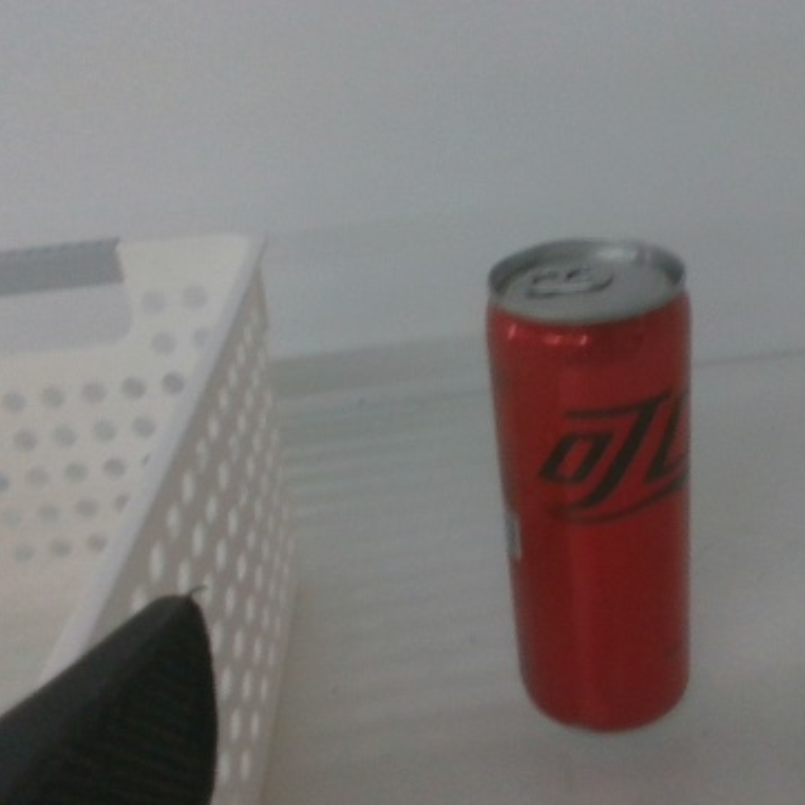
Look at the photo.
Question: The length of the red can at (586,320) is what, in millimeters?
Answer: 151 millimeters or so.

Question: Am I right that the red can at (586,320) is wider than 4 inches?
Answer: no

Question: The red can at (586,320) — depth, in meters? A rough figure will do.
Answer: Its depth is about 0.25 meters.

